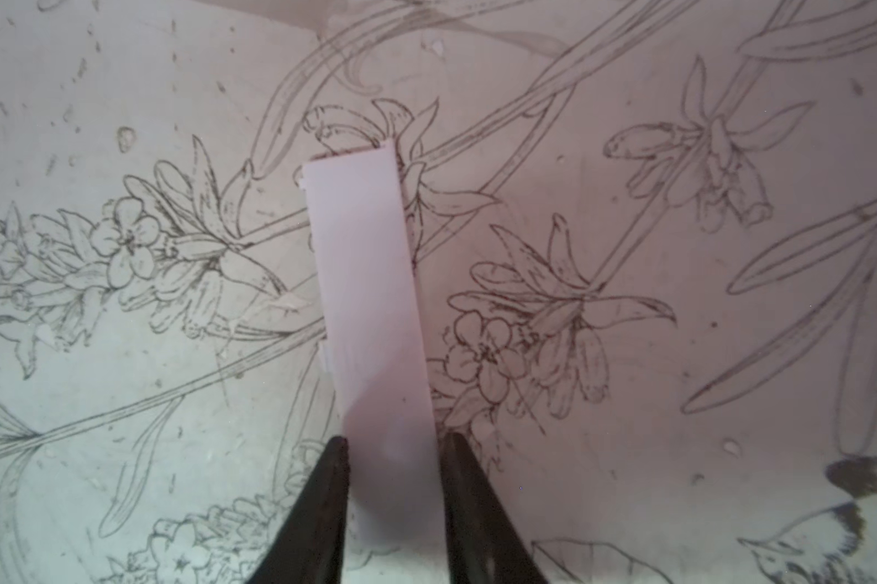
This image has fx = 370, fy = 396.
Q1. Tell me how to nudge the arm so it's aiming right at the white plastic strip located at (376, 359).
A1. left 6 mm, then up 19 mm

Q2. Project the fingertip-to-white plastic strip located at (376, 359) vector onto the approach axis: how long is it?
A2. 13 mm

